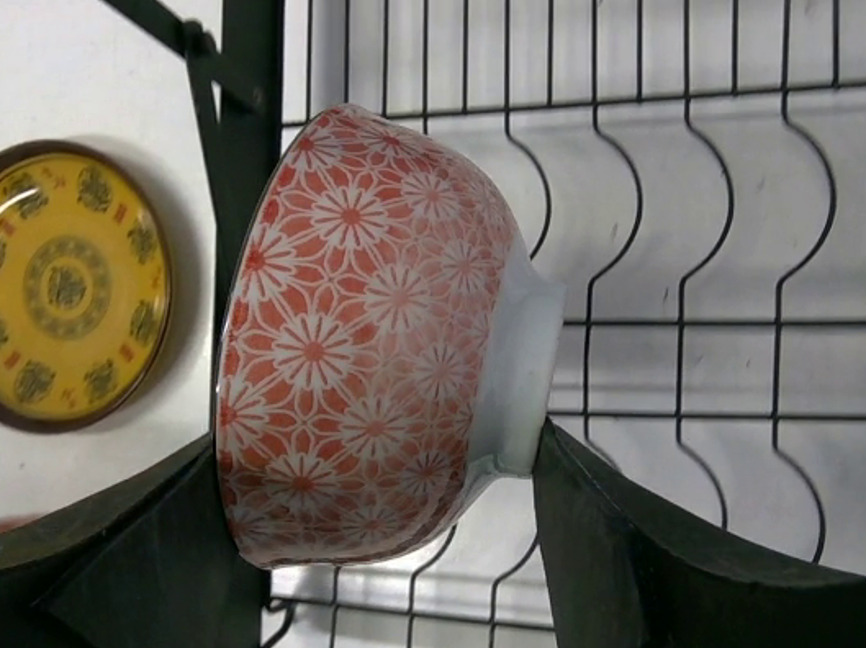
Prompt: Which one is deeper in the image, the yellow patterned plate at (48,264) or the patterned bowl at (393,321)?
Response: the yellow patterned plate

Prompt: Could a parallel gripper set to 4 cm close around the patterned bowl at (393,321)?
Response: nope

Prompt: What distance separates the yellow patterned plate at (48,264) from the patterned bowl at (393,321)?
Response: 30.3 cm

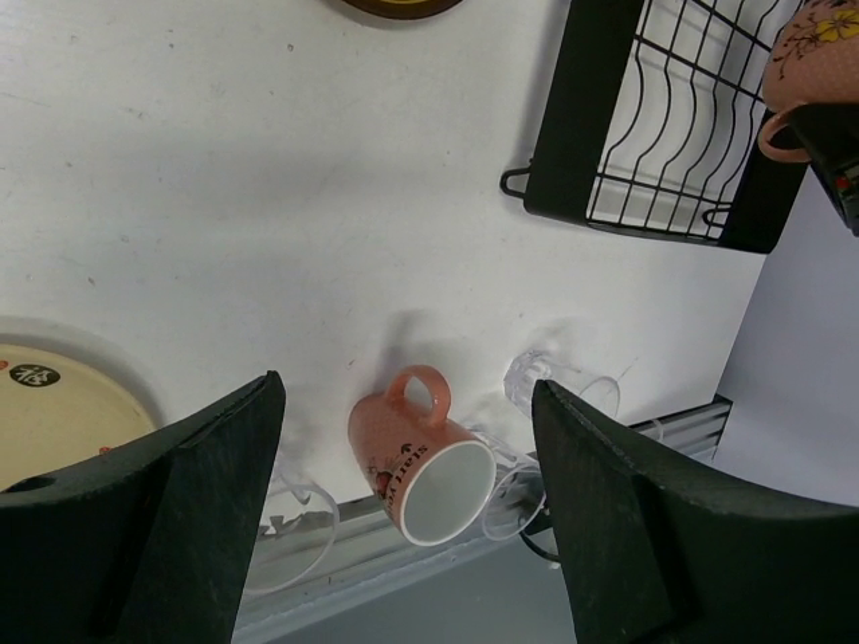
Prompt: Which one is deeper in the image, the tan plate at (63,412) or the dish rack at (646,153)?
Response: the dish rack

Prompt: Could a parallel gripper set to 9 cm close around the mug at (436,495)?
Response: yep

Prompt: What distance separates the tan plate at (63,412) from the dish rack at (646,153)?
Response: 42.0 cm

